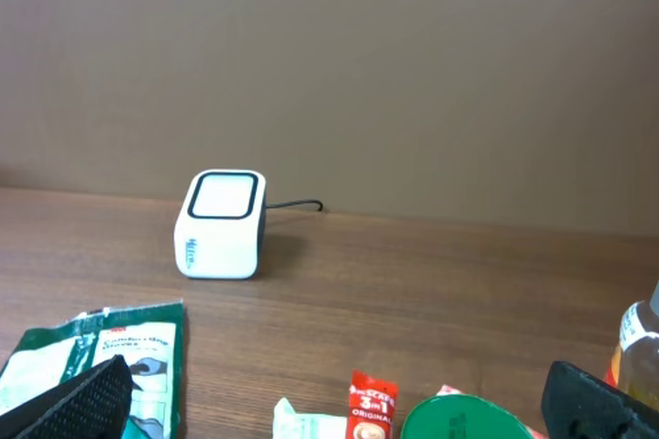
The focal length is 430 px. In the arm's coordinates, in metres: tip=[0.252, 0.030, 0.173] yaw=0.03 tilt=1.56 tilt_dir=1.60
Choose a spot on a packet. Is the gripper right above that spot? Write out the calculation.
Packet: pixel (137, 332)
Going straight down, the gripper lands: below the picture
Error right in the picture ≈ -0.164 m
Error up in the picture ≈ 0.211 m
Picture right, in the arm's axes = (cos(yaw), sin(yaw)) = (cos(0.03), sin(0.03)) = (1.000, 0.030)
Picture up, in the arm's axes = (-sin(yaw), cos(yaw)) = (-0.030, 1.000)
Move = error right × picture right + error up × picture up = -0.164 × (1.000, 0.030) + 0.211 × (-0.030, 1.000) = (-0.170, 0.206) m
Goal = tip + move = (0.252, 0.030) + (-0.170, 0.206) = (0.082, 0.236) m
Distance to move = √((-0.170)² + 0.206²) = 0.267 m
Lined up (within 0.02 m)? 0.267 ≥ 0.02, so no
